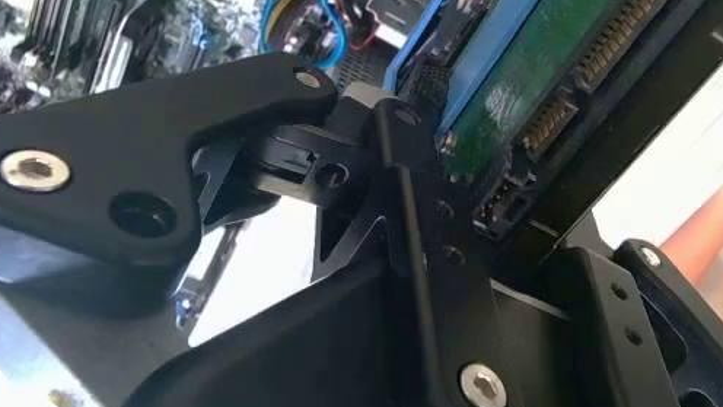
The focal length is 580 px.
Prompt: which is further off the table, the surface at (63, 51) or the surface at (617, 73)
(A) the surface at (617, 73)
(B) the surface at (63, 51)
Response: A

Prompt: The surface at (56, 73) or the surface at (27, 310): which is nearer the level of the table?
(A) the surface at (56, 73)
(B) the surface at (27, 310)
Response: A

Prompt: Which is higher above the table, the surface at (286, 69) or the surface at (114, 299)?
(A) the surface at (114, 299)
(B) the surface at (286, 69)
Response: A

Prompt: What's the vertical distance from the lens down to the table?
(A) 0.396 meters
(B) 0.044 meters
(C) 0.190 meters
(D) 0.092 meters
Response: A

